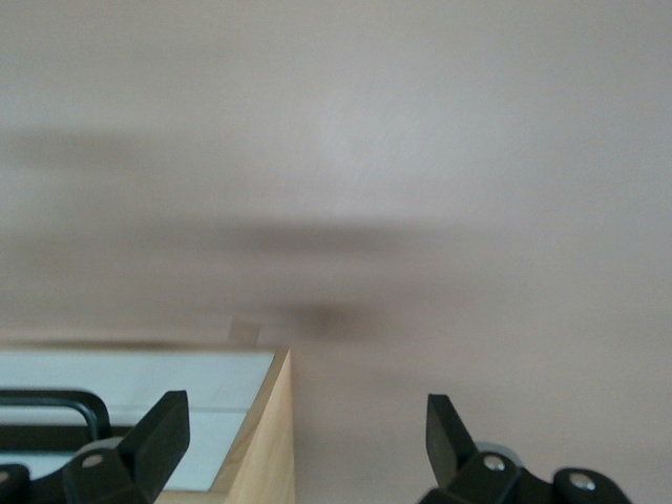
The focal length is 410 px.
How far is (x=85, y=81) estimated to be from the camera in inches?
14.33

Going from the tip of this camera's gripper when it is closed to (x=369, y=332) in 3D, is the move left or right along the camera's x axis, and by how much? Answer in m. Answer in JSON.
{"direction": "right", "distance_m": 0.040}

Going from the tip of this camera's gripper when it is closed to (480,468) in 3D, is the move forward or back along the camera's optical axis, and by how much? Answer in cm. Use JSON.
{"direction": "back", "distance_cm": 6.3}

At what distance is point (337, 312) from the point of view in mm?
394

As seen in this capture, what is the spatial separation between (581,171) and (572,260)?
8.2 cm

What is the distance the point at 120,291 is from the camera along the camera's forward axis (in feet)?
1.307

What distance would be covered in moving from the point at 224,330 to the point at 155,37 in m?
0.275

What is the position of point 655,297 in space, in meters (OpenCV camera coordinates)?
(0.299, 0.042, 0.380)

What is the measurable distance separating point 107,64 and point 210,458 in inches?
13.43

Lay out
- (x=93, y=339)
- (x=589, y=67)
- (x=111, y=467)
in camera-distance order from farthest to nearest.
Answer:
(x=93, y=339) > (x=589, y=67) > (x=111, y=467)

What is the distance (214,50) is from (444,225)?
258 millimetres

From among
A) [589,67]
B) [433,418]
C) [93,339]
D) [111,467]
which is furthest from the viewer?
[93,339]

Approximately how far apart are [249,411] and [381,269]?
0.567ft

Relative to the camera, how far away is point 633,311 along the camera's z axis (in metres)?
0.383

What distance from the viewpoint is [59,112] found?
37.0 cm

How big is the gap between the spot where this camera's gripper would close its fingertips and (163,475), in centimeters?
5.8

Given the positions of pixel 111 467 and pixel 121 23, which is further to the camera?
pixel 121 23

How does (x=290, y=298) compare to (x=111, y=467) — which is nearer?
(x=111, y=467)

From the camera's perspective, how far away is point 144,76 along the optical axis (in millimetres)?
361

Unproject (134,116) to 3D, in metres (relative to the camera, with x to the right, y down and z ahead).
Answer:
(-0.186, -0.126, 0.368)

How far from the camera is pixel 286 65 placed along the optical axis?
0.356 meters

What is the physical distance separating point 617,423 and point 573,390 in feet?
0.194

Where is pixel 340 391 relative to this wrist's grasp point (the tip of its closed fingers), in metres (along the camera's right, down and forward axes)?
(0.013, 0.079, 0.245)

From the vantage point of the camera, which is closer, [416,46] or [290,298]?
[416,46]

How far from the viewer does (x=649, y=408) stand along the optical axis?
1.311 ft

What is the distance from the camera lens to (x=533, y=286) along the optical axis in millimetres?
382

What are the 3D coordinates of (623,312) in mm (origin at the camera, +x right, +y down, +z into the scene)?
(271, 56, 383)
